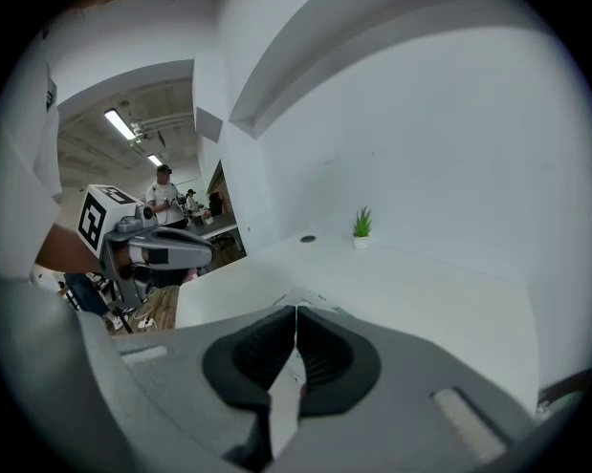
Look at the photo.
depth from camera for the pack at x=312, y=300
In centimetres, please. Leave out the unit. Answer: 25.1
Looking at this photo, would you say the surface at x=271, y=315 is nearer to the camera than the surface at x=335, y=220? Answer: Yes.
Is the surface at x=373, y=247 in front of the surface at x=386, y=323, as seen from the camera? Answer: No.
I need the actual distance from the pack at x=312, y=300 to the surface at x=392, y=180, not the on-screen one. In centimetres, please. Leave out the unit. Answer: 36.8
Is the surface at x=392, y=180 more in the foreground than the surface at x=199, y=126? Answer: Yes.
